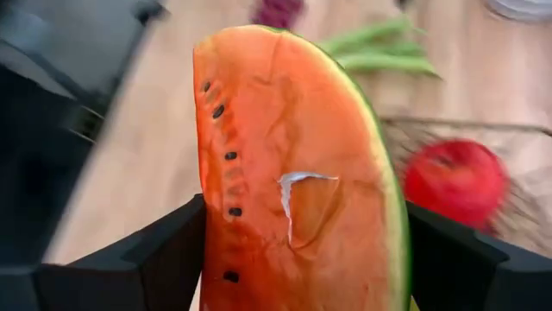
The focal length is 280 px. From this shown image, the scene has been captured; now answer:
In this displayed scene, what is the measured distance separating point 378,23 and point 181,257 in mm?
514

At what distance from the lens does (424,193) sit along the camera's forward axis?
10.06 inches

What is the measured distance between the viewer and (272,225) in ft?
0.27

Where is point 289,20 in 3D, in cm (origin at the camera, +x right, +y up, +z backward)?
(2.6, 22.3, -45.3)

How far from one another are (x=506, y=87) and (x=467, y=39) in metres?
0.10

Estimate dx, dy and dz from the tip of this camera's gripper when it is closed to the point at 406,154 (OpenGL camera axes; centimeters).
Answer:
(17.2, 2.3, -27.3)

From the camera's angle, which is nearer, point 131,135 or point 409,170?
point 409,170

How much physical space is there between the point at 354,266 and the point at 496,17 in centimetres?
56.0

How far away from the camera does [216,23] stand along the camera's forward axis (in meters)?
0.53

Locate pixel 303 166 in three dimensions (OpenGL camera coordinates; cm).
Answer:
(0.8, -0.3, -8.0)

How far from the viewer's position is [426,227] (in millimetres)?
80

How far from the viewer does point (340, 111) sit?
0.08 meters

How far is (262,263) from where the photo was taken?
81mm

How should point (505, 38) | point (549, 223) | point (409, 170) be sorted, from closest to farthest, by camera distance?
1. point (409, 170)
2. point (549, 223)
3. point (505, 38)

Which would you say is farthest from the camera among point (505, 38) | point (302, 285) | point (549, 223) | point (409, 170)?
point (505, 38)

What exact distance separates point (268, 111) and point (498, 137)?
0.42 metres

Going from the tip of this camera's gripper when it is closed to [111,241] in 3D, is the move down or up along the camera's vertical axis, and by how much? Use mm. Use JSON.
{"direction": "down", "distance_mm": 104}

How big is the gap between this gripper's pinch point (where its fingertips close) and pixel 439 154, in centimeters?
20.9

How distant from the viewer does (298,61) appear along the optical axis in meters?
0.09

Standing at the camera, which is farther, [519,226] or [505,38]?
[505,38]

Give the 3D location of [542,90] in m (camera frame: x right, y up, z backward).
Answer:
(0.379, 0.094, -0.391)

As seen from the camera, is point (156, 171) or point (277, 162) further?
point (156, 171)

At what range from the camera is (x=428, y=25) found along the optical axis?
0.46 meters

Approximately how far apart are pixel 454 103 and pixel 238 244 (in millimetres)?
433

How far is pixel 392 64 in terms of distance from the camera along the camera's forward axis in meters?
0.41

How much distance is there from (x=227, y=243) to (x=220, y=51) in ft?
0.21

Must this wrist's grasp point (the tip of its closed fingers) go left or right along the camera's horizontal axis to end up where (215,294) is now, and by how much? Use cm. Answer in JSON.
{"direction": "left", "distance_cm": 2.9}
